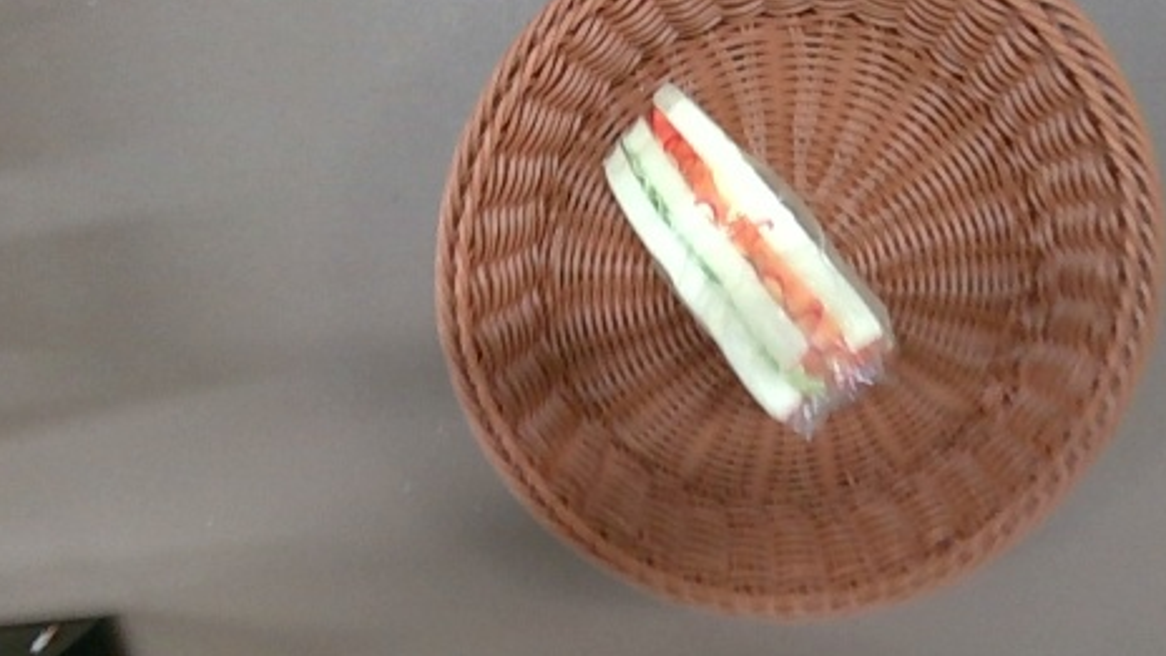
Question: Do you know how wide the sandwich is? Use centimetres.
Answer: 5.4 cm or so.

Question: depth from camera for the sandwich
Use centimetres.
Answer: Depth: 35.2 cm.

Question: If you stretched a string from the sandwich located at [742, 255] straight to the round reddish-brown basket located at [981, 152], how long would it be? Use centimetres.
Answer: Approximately 13.5 cm.

